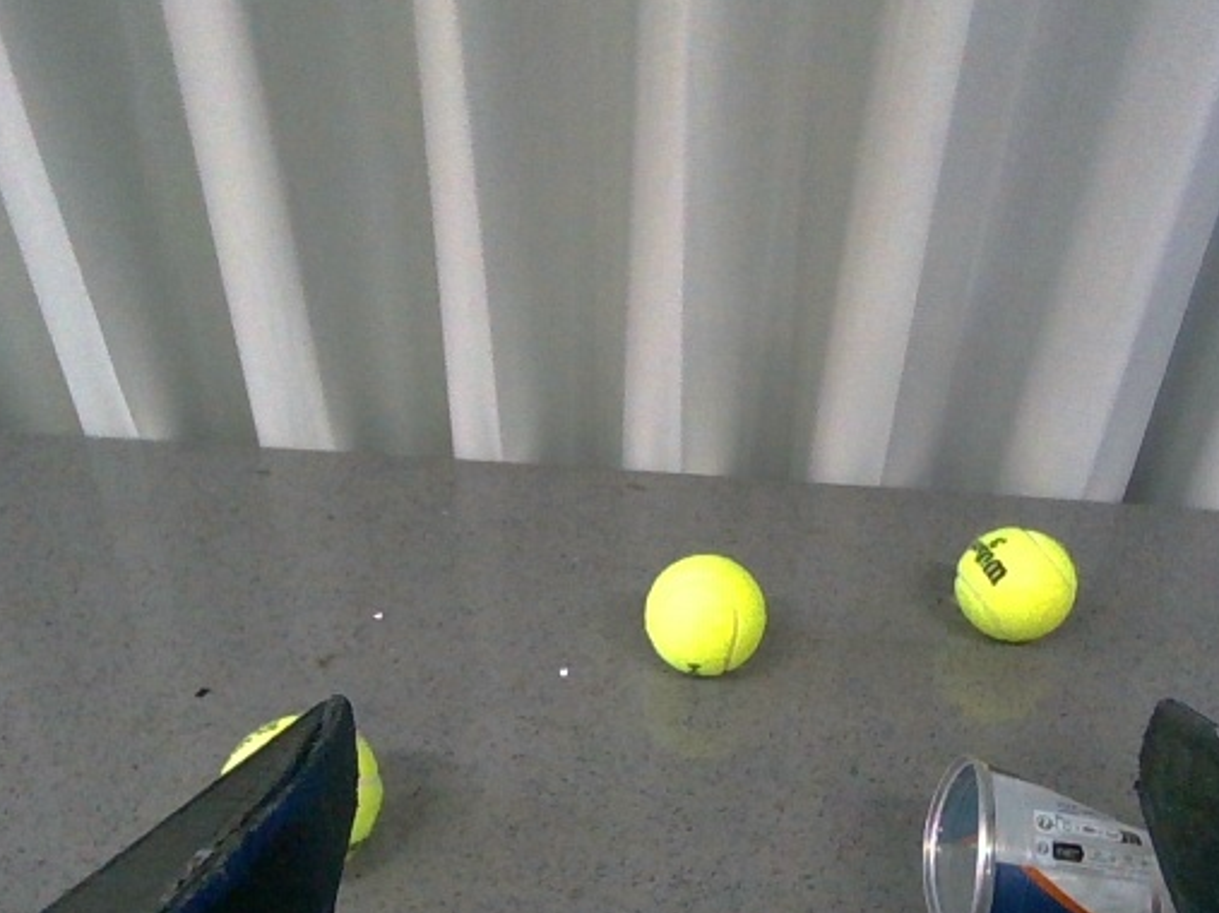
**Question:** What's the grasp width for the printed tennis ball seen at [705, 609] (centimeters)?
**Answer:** 6.7 cm

